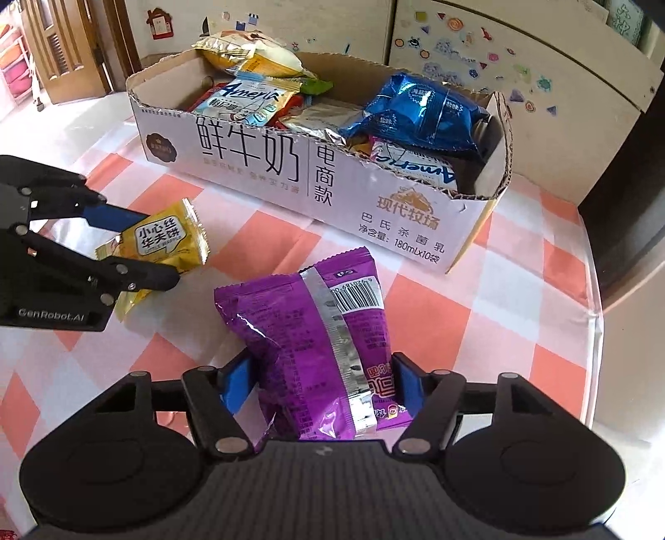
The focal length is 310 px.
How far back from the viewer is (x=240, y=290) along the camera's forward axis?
0.490ft

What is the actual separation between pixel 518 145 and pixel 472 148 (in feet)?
0.451

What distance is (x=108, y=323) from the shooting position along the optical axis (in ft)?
0.558

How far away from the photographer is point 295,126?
0.685 ft

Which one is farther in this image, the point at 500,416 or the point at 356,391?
the point at 356,391

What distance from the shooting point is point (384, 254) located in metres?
0.202

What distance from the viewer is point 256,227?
0.210 meters

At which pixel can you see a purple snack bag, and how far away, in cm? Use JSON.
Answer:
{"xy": [307, 315], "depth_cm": 12.8}

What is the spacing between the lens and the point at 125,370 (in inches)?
6.14

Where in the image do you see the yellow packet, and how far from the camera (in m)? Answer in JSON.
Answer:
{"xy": [162, 239], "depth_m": 0.186}

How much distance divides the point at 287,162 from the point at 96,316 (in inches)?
5.32

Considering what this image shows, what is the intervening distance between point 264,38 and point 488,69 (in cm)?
21.5

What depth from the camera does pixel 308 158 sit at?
0.166 metres

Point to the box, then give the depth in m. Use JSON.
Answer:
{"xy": [291, 166], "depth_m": 0.177}

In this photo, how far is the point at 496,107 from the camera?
20.1cm

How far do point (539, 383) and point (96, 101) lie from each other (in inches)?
67.80

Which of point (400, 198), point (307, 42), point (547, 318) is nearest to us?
point (400, 198)

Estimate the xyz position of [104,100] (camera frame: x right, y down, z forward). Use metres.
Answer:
(-1.005, -0.838, 0.950)

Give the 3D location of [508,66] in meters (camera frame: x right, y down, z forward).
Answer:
(0.173, -0.205, 0.197)

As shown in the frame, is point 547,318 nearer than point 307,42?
Yes
